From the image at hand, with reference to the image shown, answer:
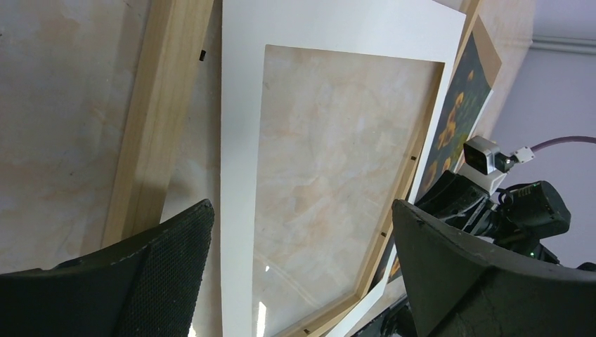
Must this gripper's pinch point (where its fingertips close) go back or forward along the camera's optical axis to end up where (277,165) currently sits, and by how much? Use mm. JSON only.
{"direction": "forward", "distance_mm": 49}

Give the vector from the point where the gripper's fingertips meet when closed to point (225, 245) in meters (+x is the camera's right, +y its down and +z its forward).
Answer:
(-0.045, 0.025, 0.027)

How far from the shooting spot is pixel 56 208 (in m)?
0.11

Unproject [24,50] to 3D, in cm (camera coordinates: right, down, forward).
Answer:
(-8.4, -3.6, 9.1)

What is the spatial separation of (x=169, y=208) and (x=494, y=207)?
1.323 ft

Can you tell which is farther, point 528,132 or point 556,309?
point 528,132

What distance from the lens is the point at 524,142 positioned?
2.745ft

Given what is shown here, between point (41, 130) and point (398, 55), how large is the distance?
0.820ft

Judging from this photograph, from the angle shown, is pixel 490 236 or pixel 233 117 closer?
pixel 233 117

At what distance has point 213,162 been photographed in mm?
158

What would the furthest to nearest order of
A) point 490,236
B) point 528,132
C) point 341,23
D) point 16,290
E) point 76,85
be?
1. point 528,132
2. point 490,236
3. point 341,23
4. point 76,85
5. point 16,290

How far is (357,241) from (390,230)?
0.229 feet

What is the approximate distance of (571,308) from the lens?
0.172 ft

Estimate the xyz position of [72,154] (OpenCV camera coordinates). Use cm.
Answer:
(-8.4, -0.5, 11.0)

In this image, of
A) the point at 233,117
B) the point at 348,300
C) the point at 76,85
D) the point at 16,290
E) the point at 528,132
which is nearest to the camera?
the point at 16,290

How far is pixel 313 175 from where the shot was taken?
235 millimetres

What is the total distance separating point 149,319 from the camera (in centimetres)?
8.5

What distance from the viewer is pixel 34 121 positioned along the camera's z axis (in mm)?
98

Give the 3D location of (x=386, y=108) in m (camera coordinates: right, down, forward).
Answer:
(0.079, -0.057, 0.287)

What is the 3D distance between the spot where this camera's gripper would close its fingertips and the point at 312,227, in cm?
11.8

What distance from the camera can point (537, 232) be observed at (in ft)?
1.36

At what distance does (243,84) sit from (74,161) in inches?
3.16

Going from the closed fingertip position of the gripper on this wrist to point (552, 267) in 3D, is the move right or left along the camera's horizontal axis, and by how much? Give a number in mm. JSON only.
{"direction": "right", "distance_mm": 59}

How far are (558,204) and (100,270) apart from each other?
51.2 cm

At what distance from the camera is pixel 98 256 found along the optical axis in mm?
80

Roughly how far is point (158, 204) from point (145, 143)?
0.093ft

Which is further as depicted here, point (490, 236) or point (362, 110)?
point (490, 236)
